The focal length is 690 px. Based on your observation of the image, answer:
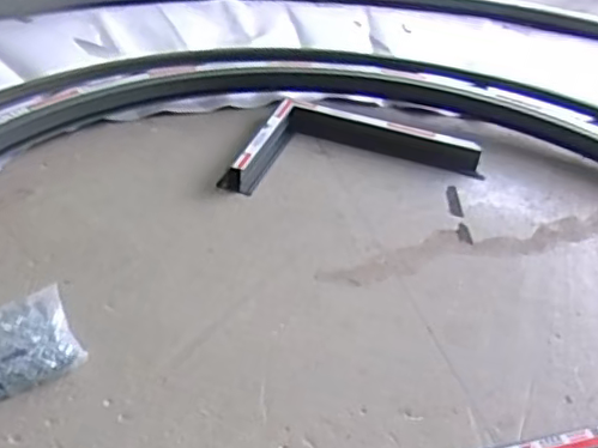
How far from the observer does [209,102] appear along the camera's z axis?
1.60 m

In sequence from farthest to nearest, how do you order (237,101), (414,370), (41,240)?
(237,101), (41,240), (414,370)

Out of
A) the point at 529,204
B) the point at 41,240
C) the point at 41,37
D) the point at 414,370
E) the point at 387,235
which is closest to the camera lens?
the point at 414,370

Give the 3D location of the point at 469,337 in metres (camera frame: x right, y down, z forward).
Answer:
(0.274, 0.182, 1.111)

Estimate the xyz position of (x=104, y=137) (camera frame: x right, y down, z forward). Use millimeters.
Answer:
(-410, -184, 1456)

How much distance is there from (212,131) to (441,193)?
525mm

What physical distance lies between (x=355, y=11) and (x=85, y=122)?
1.05 metres

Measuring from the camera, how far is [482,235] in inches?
52.26

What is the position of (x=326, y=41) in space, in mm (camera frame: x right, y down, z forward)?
(79, -522, 1966)

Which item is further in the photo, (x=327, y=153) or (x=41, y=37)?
(x=41, y=37)

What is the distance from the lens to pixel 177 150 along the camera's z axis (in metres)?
1.45

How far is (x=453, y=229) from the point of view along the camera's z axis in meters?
1.34

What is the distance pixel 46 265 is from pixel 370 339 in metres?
0.55

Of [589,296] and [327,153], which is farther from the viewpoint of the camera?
[327,153]

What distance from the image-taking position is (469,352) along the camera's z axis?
3.546 ft

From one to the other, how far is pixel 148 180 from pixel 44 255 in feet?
0.85

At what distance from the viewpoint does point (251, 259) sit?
1193mm

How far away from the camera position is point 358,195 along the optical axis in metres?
1.40

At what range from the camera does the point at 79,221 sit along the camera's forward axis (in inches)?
47.10

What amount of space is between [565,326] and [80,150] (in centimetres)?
98.8

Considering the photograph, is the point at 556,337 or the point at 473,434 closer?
the point at 473,434

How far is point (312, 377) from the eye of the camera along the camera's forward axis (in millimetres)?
1017

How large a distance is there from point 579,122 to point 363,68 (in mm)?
526
